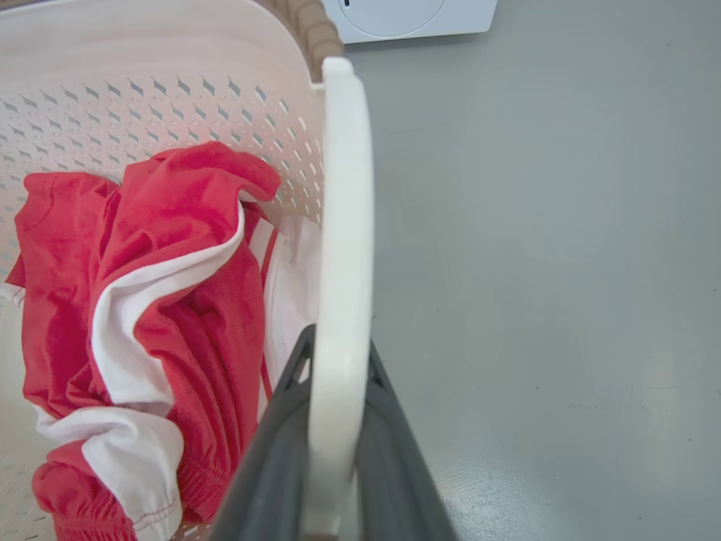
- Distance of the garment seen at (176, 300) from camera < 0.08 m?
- no
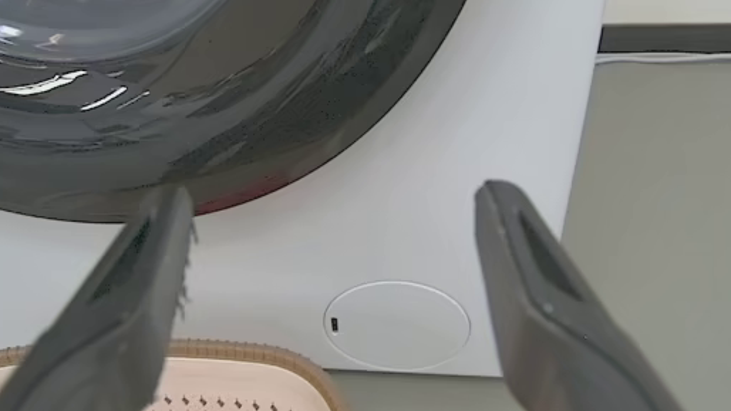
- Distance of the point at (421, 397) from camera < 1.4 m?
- yes
